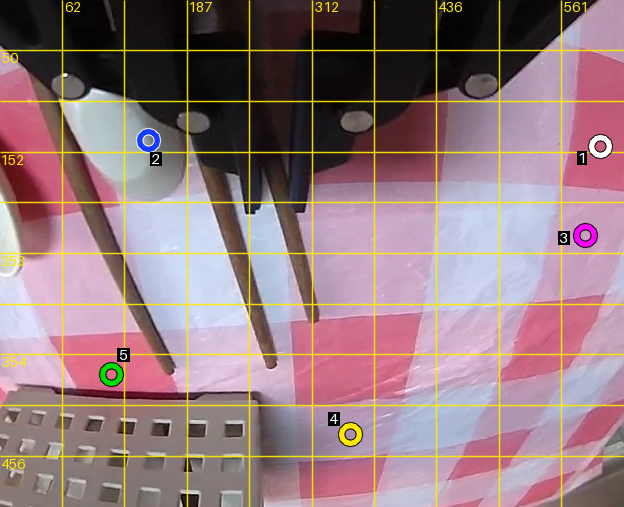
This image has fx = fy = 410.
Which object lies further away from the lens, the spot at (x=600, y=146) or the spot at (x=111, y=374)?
spot at (x=111, y=374)

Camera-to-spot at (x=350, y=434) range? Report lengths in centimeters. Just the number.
21.1

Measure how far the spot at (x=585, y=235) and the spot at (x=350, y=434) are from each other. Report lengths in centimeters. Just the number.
16.2

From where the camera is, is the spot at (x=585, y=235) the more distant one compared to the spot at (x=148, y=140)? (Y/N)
Y.

